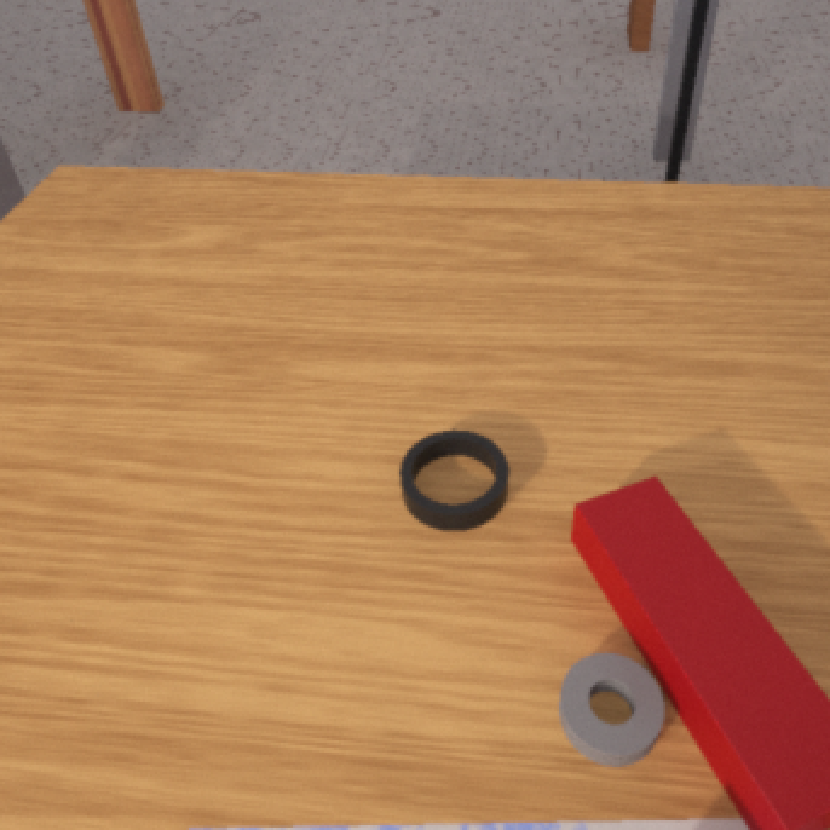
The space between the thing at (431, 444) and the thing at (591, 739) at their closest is 6in.
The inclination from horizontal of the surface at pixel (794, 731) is 0 degrees.
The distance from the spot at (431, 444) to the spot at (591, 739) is 11in.
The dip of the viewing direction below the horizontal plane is 45 degrees.
